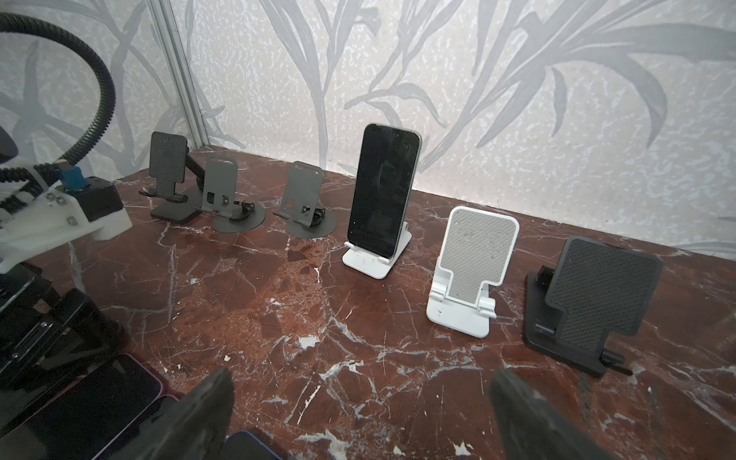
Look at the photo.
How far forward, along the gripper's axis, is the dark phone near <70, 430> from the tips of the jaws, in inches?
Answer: 2.0 in
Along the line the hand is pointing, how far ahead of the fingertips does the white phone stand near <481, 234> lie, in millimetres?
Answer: 176 mm
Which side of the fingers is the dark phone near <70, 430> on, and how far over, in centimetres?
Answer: left 22.6 cm
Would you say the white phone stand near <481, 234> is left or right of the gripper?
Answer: right
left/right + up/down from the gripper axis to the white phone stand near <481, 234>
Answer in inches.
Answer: right 4.8 in; down 1.3 in
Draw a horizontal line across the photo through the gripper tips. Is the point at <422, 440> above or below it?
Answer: below
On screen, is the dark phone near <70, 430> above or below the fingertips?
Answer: below
